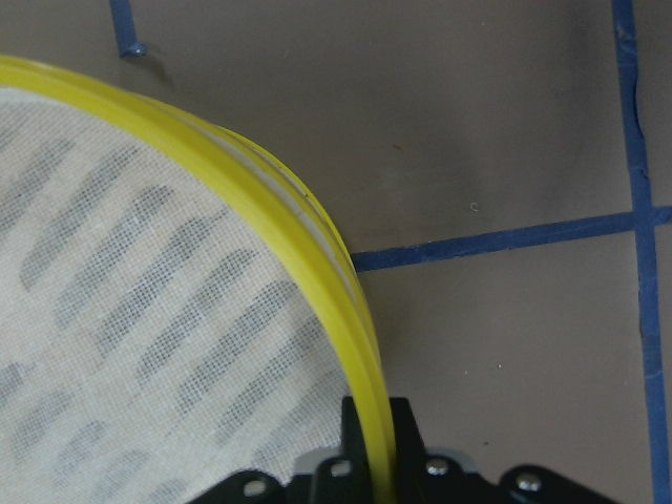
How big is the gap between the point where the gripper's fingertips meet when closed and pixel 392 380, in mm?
100

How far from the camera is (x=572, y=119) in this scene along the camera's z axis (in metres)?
0.24

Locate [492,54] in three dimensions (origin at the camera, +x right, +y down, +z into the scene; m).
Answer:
(0.074, -0.095, 0.237)

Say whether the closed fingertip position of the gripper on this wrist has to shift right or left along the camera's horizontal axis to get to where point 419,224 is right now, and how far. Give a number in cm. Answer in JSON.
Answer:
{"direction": "right", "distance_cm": 2.8}

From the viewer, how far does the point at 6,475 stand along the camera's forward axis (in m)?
0.19

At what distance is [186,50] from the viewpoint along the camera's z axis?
238 mm

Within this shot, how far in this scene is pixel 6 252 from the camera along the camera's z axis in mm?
177

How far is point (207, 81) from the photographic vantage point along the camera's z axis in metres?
0.24

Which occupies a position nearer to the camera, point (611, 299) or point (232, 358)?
point (232, 358)

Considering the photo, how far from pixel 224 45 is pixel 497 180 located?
15.1 centimetres

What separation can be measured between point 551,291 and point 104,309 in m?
0.21

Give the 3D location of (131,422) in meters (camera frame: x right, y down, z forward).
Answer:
(-0.083, 0.069, 0.191)

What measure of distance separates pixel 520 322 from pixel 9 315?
230mm

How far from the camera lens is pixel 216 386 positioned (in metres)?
0.18

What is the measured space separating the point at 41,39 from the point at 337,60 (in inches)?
5.76

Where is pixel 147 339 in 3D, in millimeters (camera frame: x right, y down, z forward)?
(-74, 34, 184)

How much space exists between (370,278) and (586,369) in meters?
0.12

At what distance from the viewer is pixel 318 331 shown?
0.16 meters

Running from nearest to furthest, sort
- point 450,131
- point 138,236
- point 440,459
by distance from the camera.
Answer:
point 440,459 < point 138,236 < point 450,131

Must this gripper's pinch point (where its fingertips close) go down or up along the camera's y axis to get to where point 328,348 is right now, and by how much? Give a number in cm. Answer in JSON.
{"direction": "up", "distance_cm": 2.8}

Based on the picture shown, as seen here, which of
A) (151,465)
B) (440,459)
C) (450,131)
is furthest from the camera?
(450,131)

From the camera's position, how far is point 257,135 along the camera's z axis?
243 mm

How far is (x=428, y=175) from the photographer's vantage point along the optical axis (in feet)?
0.80

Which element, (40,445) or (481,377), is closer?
(40,445)

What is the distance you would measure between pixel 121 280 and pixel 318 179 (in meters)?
0.11

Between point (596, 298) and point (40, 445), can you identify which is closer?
point (40, 445)

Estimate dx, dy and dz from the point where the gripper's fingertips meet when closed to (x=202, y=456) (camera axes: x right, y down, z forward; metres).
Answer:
(-0.065, 0.020, 0.027)
